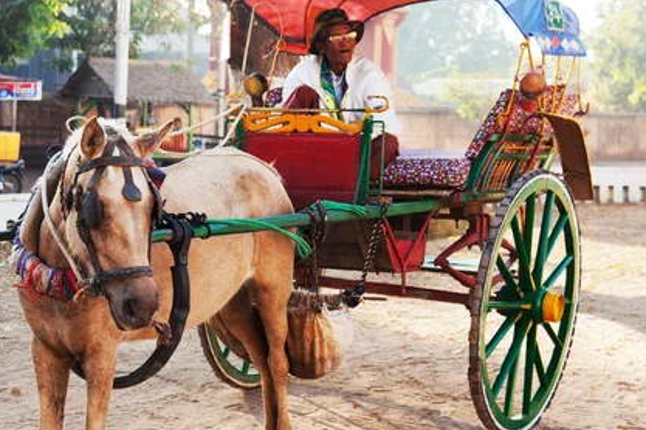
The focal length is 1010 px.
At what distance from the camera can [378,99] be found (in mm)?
5836

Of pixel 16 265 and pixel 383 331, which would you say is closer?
pixel 16 265

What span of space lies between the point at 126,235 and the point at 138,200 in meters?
0.14

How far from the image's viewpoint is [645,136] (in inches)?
1508

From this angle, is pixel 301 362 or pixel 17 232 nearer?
pixel 17 232

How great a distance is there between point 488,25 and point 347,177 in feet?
235

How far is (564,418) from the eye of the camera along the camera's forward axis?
20.2 ft

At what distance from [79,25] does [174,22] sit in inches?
184

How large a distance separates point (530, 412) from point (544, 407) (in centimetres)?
19

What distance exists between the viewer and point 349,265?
6.04 metres

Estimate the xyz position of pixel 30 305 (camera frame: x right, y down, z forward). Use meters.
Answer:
(-1.13, 0.35, 3.83)

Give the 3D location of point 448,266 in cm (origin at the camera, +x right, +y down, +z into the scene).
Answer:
(76, 31, 611)

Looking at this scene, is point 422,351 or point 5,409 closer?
point 5,409

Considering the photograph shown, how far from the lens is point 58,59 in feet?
90.1

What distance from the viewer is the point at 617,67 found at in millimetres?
42027

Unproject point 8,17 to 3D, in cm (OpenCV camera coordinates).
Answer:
(-601, -378, 1899)

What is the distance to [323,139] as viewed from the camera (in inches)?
213

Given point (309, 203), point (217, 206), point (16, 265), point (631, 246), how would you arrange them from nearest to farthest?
point (16, 265), point (217, 206), point (309, 203), point (631, 246)

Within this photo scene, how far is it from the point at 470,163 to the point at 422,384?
5.68 ft

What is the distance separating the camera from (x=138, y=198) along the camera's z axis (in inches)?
140

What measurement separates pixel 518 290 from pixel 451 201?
2.23ft

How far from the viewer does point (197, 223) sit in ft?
13.1

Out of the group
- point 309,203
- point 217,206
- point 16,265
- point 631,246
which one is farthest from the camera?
point 631,246
